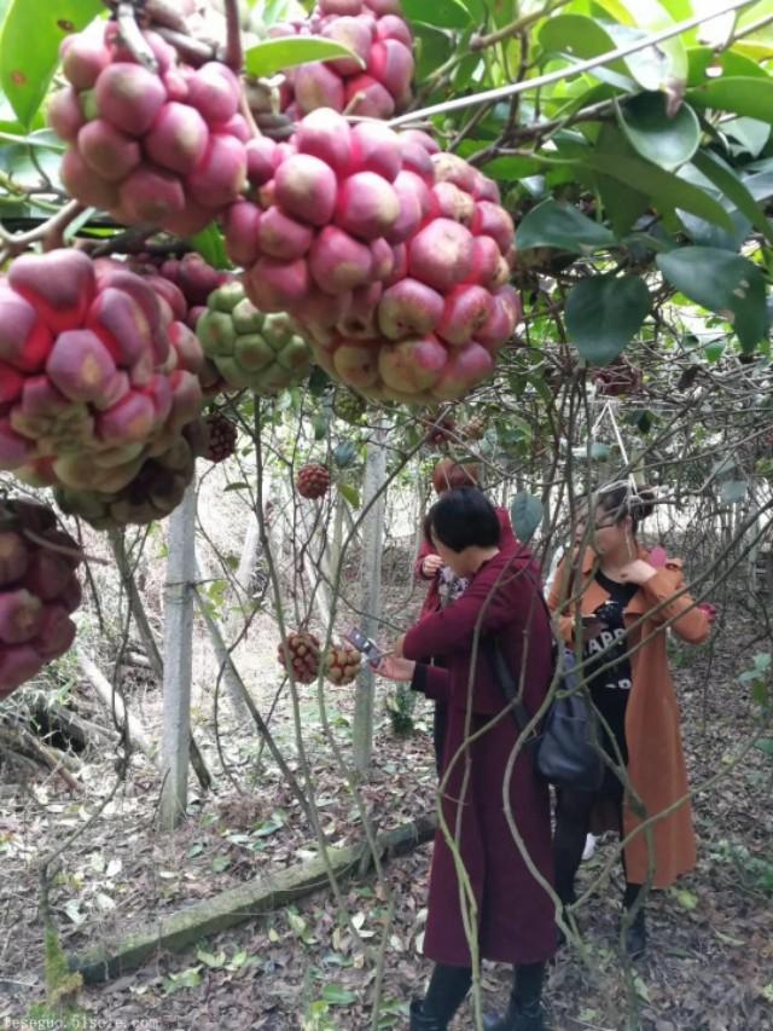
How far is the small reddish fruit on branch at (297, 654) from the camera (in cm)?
212.3
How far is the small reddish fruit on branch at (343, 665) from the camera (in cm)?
215.8
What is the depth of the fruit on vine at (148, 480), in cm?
44.5
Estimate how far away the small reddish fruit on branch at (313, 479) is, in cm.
215.2
